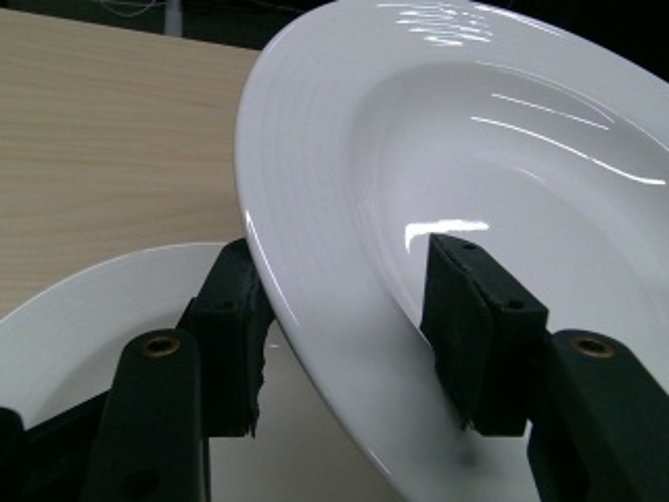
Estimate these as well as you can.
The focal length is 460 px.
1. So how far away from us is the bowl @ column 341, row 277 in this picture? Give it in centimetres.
9.1
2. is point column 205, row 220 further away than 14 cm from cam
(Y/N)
Y
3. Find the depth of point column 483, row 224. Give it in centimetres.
16.4
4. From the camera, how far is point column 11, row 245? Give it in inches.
8.8
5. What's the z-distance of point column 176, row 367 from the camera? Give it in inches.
2.5
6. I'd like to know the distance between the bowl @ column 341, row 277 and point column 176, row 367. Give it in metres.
0.038
